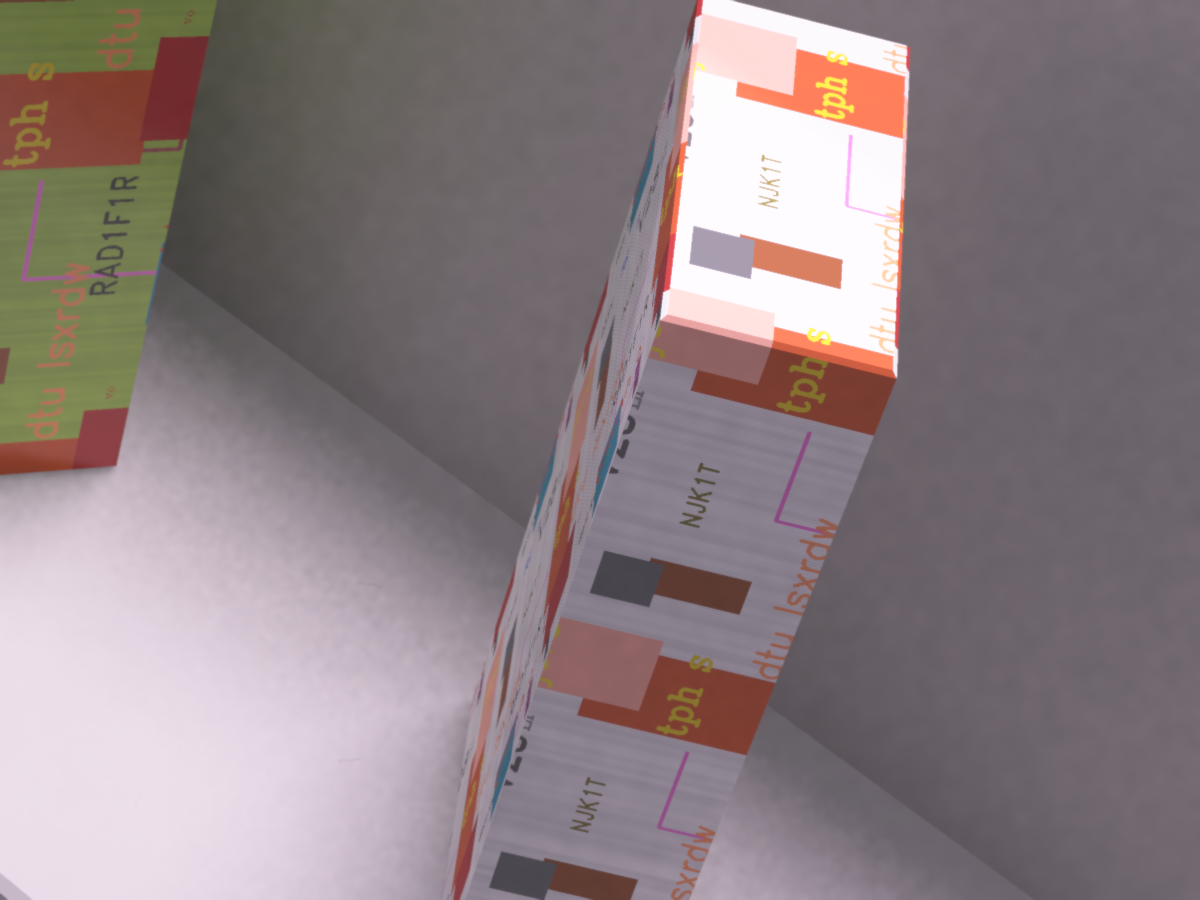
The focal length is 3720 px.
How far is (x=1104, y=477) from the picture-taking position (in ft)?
2.210

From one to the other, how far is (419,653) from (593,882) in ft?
0.372

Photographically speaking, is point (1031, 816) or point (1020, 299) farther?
point (1031, 816)

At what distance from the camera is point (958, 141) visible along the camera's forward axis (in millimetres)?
661

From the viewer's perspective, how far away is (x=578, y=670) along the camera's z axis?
1.980 ft

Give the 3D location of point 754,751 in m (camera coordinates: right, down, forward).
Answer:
(0.031, 0.060, 0.742)

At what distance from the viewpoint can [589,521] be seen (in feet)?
1.925

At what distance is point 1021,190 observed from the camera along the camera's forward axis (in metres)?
0.657

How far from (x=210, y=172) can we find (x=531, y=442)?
9.2cm

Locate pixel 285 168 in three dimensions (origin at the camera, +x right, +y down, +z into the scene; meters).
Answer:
(-0.065, -0.058, 0.770)

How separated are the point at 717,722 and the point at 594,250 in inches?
5.74

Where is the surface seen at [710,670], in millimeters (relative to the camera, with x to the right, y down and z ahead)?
(18, 36, 601)

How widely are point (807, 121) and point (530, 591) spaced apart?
110mm

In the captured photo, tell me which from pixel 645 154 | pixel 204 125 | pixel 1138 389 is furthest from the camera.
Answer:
pixel 204 125

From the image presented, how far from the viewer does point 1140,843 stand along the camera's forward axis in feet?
2.320

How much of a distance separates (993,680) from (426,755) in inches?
4.34

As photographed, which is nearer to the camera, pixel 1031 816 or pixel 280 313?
pixel 1031 816

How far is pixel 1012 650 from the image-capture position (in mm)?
705

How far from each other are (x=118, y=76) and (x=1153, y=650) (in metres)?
0.218

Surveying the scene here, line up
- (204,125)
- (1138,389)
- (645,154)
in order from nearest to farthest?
1. (1138,389)
2. (645,154)
3. (204,125)

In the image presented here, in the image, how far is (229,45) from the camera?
76.4 centimetres

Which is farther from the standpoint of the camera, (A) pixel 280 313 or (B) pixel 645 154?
(A) pixel 280 313

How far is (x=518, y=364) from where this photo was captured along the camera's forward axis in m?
0.753
